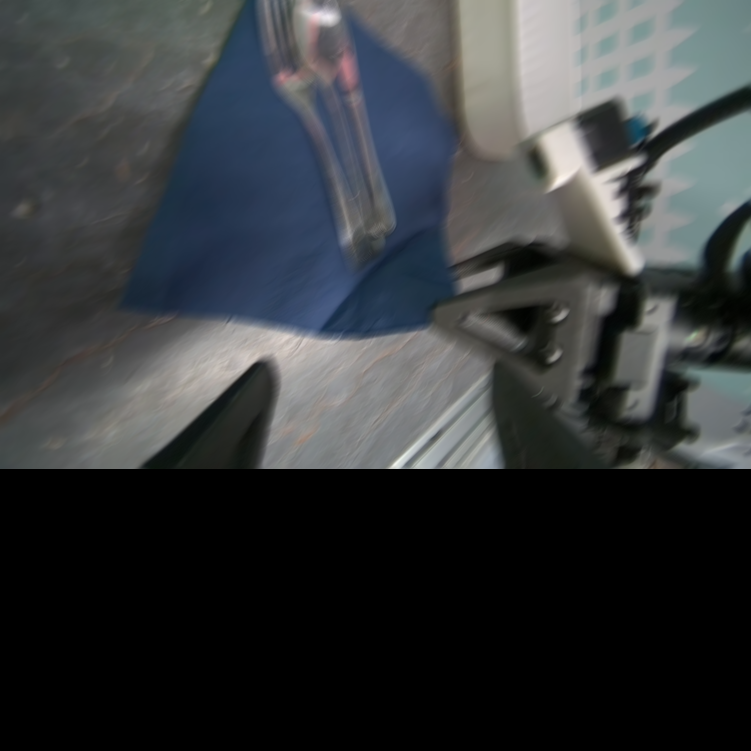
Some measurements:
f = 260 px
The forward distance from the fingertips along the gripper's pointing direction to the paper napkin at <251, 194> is 7.6 centimetres.
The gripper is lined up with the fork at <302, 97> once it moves 4.6 centimetres to the left and 8.2 centimetres up.
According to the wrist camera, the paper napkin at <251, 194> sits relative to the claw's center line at 3.8 centimetres up.
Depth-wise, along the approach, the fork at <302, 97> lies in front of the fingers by 12.0 centimetres.
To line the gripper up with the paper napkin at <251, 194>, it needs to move 6.9 centimetres to the left.
